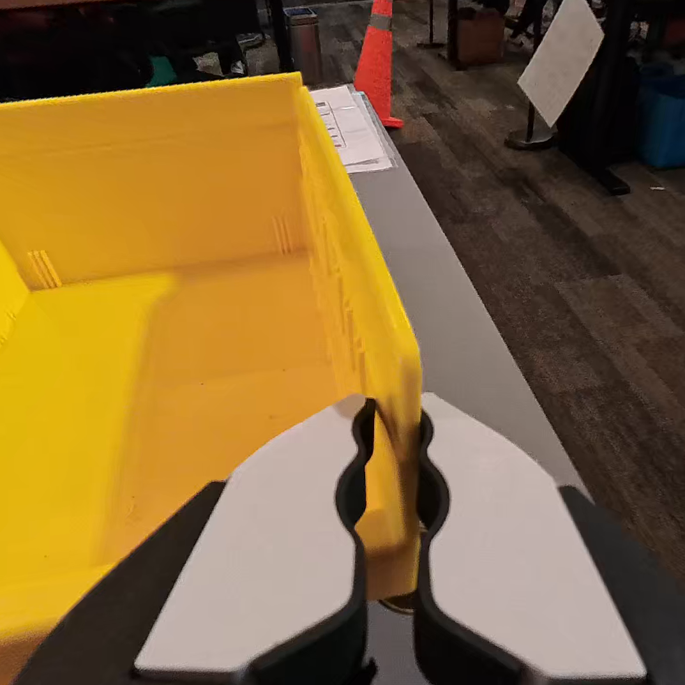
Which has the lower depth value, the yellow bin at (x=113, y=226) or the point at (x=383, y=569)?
The point at (x=383, y=569).
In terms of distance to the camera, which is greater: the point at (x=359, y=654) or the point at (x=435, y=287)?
The point at (x=435, y=287).
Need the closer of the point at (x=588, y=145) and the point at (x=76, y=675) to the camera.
The point at (x=76, y=675).
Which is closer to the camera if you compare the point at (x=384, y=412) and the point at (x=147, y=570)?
The point at (x=147, y=570).
